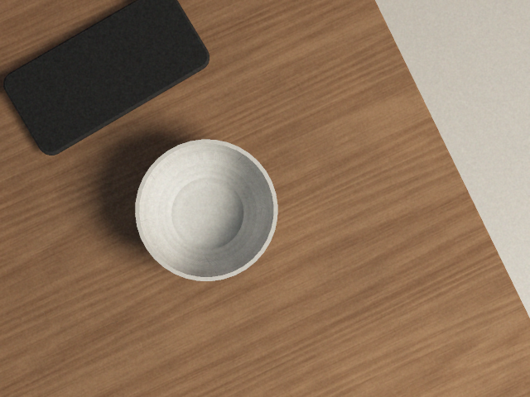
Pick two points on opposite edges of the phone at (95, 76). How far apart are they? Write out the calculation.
Physical size ≈ 14.8 cm
Edges: (22, 119), (190, 22)
Size in the image = √((190 - 22)² + (119 - 22)²) = 194 px
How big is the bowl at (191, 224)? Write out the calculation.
Physical size ≈ 10.3 cm
Edges: (156, 260), (256, 160)
Size in the image = √((256 - 156)² + (260 - 160)²) = 141 px
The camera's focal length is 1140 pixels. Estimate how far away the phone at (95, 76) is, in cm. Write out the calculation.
Depth = focal length × physical size / size in the image = 1140 × 14.8 / 194 = 87.0 cm
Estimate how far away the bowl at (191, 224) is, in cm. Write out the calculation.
Depth = focal length × physical size / size in the image = 1140 × 10.3 / 141 = 83.3 cm
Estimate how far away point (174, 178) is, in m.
0.858
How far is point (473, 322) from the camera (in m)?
0.868
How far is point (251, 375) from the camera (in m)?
0.860
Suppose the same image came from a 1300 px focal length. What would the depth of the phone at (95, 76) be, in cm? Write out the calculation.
Depth = focal length × physical size / size in the image = 1300 × 14.8 / 194 = 99.2 cm
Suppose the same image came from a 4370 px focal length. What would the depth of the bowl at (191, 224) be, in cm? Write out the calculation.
Depth = focal length × physical size / size in the image = 4370 × 10.3 / 141 = 319.2 cm
